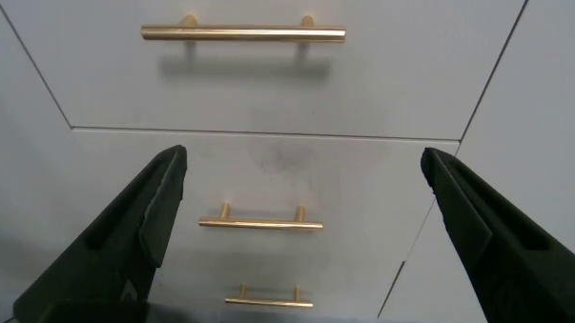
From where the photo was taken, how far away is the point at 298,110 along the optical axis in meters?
0.270

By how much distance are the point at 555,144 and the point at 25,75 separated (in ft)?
1.535

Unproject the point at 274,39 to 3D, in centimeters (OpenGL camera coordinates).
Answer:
(-0.9, 7.9, -20.1)

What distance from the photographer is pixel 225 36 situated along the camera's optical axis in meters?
0.201

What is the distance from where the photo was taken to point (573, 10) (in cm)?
20.4

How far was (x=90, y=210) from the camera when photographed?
0.401m

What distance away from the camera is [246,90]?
0.846ft

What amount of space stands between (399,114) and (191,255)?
1.218 ft

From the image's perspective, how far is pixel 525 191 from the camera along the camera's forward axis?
1.087 ft

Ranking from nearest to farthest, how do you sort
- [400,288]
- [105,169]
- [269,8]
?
[269,8], [105,169], [400,288]

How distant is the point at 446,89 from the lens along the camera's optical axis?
0.815 ft

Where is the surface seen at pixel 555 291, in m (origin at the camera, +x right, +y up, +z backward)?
(0.055, -0.027, -0.065)

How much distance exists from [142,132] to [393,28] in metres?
0.236

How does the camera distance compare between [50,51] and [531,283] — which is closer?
[531,283]

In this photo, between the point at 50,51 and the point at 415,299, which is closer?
the point at 50,51

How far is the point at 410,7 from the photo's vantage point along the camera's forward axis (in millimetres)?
206

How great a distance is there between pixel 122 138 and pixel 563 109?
392 mm

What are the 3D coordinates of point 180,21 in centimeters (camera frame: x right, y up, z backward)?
(-7.5, 9.9, -21.9)

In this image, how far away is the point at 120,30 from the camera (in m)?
0.226

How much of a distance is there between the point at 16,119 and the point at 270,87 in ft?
0.816

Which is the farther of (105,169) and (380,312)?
(380,312)

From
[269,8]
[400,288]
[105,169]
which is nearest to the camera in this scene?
[269,8]

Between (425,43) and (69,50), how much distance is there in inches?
10.59
